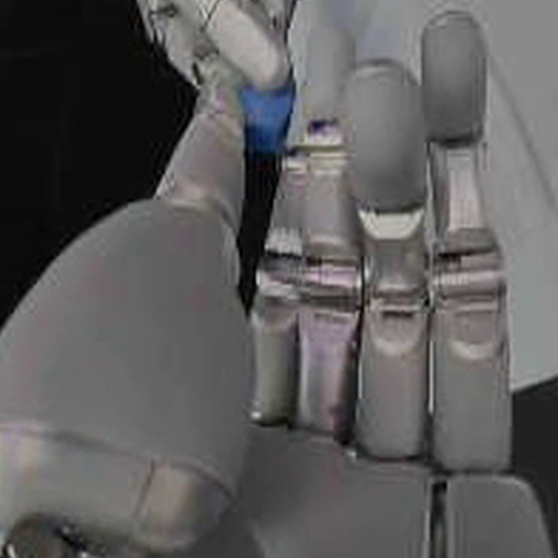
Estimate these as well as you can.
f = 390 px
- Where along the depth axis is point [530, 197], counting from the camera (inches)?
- 6.2 inches.
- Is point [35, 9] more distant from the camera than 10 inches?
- Yes.
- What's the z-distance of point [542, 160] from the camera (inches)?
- 5.6 inches.
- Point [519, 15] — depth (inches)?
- 5.6 inches.
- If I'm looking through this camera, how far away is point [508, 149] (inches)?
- 6.5 inches.
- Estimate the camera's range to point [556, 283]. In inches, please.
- 5.8 inches.
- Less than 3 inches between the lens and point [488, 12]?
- No.
